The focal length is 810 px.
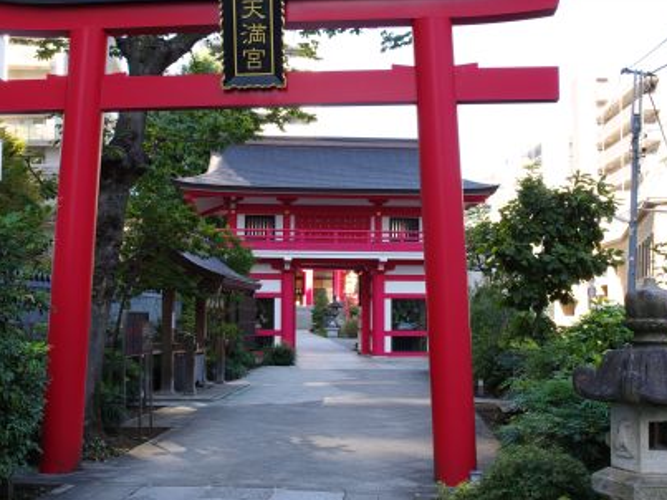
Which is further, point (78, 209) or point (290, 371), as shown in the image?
point (290, 371)

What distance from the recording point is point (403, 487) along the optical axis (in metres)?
8.32

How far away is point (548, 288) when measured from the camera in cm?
1364

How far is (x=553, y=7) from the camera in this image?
27.8 feet

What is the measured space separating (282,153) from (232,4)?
26.9 meters

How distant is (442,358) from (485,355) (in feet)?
31.5

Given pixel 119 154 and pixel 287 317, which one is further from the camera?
pixel 287 317

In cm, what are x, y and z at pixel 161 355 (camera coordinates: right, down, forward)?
(-387, 236, 1799)

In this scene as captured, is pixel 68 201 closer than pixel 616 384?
No

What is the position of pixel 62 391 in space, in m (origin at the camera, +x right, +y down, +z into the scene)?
(-2.89, 1.51, 8.50)

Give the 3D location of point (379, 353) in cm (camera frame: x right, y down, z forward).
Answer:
(183, 411, 3197)

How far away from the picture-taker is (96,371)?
34.2 feet

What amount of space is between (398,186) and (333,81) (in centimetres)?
2322

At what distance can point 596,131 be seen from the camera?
223 ft

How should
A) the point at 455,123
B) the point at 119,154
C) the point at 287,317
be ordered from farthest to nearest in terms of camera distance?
the point at 287,317
the point at 119,154
the point at 455,123

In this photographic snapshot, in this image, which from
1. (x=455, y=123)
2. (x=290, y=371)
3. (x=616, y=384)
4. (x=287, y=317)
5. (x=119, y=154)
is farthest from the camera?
(x=287, y=317)

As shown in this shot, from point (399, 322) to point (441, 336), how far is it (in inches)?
973

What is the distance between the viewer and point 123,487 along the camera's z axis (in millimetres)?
8030

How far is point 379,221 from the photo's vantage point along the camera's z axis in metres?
32.8

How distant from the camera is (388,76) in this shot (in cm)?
868

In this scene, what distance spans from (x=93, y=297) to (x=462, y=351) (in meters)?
4.87

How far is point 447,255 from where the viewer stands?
27.2ft

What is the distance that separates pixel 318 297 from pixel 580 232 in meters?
48.0
